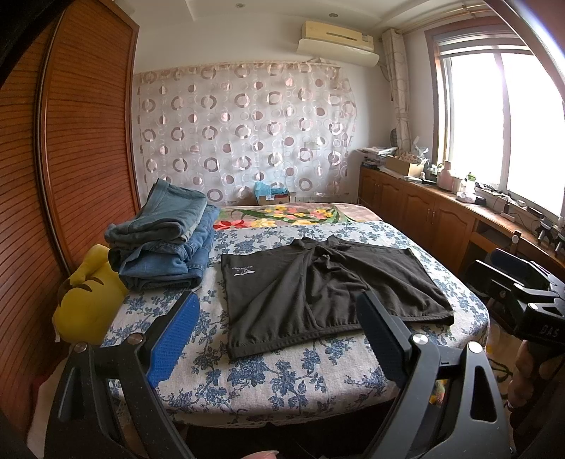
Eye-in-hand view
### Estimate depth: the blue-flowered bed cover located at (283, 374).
I'd say 209 mm.

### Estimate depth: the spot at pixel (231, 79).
I'd say 1526 mm.

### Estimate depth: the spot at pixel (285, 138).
I'd say 1851 mm.

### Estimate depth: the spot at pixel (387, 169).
I'd say 1745 mm.

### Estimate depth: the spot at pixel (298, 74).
I'd say 1583 mm.

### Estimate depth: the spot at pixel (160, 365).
I'd say 64 mm.

